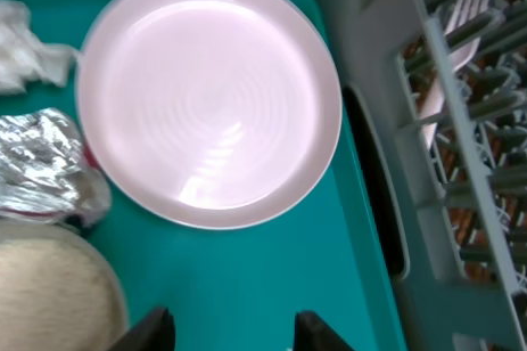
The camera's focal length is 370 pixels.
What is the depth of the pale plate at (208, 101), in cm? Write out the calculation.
Real size: about 18.5 cm
Opposite edges: (79, 108), (340, 108)
Size in the image = 340 - 79 = 261 px
Distance from the camera = focal length * real size / size in the image = 370 * 18.5 / 261 = 26.2 cm
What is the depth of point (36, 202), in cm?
20.9
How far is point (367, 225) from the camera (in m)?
0.282
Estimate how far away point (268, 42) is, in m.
0.284
